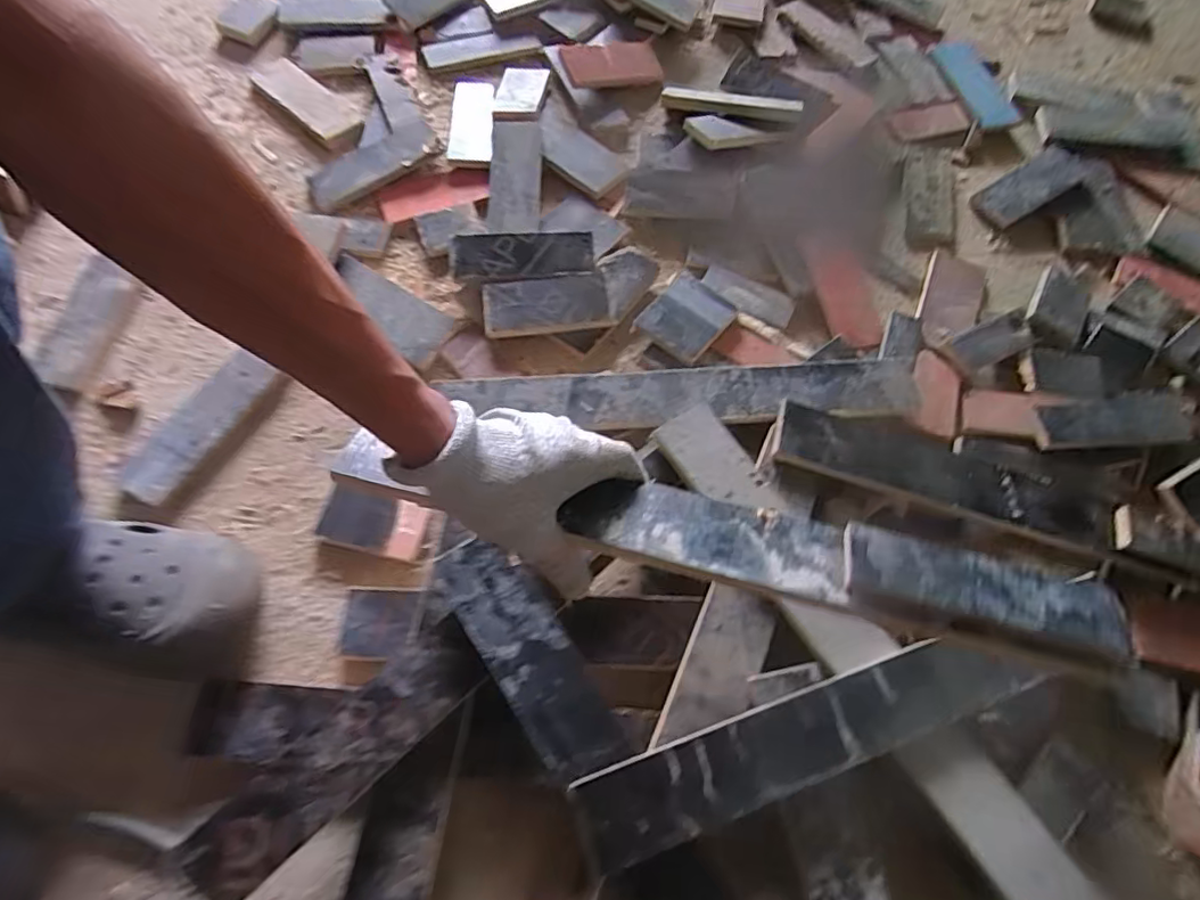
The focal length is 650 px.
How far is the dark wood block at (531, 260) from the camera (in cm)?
75.7
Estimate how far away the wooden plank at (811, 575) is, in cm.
41.3
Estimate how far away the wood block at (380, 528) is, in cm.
63.1
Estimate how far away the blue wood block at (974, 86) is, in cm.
94.9
